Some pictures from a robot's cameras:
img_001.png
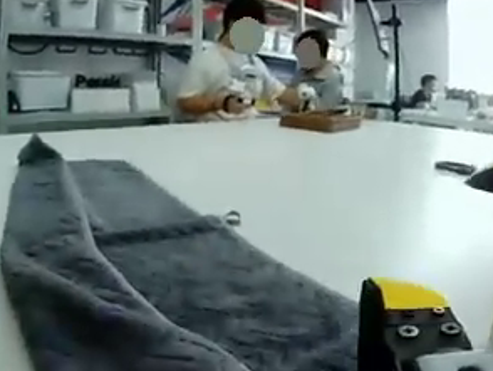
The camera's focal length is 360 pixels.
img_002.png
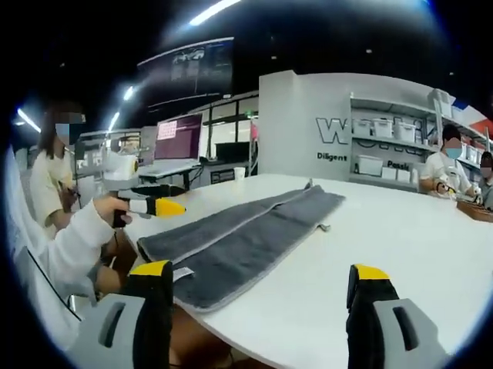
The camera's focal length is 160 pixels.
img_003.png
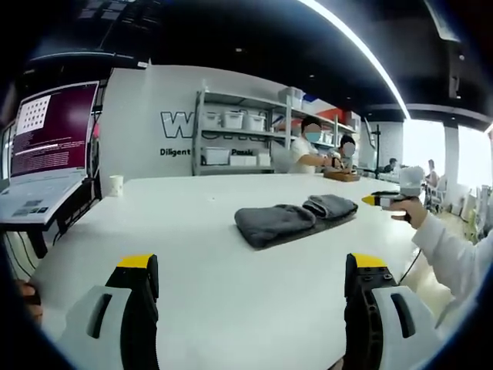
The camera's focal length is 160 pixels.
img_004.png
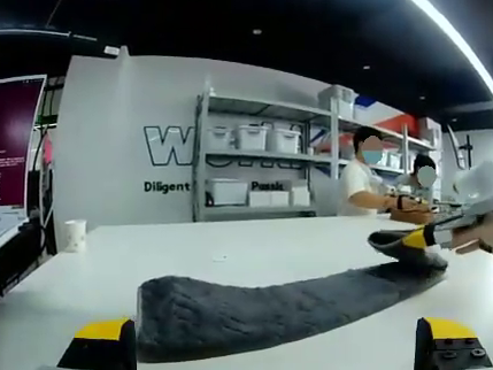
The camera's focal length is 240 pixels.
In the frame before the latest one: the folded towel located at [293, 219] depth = 37 cm
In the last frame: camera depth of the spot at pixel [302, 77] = 332 cm
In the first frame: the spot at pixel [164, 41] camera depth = 247 cm
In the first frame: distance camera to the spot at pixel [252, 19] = 166 cm
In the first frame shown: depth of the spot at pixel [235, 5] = 167 cm
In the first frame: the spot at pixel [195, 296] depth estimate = 27 cm
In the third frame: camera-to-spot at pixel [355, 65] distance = 200 cm
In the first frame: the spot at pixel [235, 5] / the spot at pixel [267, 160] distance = 121 cm
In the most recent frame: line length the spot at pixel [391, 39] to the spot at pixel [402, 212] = 237 cm
